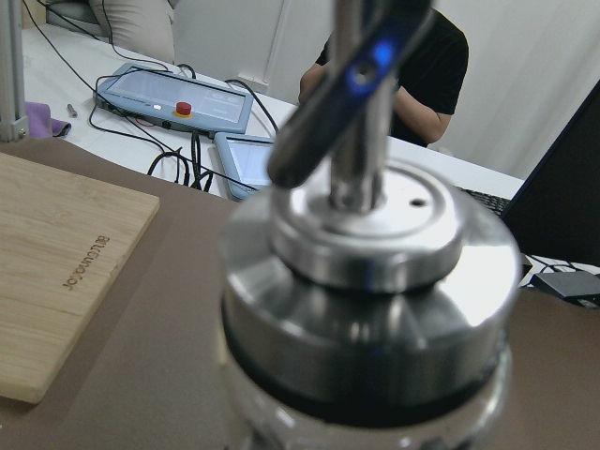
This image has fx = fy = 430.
Depth reading at the surface at (347, 187)?
1. 13 cm
2. 19 cm
1.

What's the camera-distance offset of the surface at (31, 32) beyond the surface at (284, 153)?
1. 174 cm
2. 26 cm
3. 93 cm
4. 49 cm
3.

Could you figure out which of the surface at (161, 238) and the surface at (393, 152) is farther away?
1. the surface at (161, 238)
2. the surface at (393, 152)
2.

